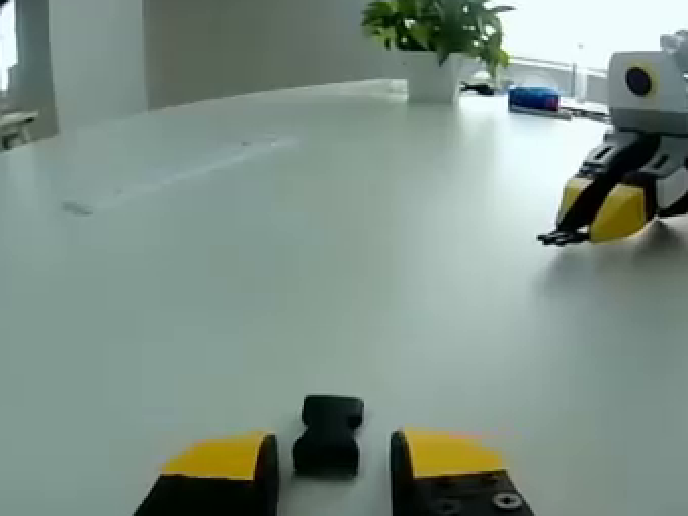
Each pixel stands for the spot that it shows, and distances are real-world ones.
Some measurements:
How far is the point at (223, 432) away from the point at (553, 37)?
247.8 cm.
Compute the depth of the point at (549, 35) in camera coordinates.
191.8 cm.
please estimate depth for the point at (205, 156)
46.3 cm.
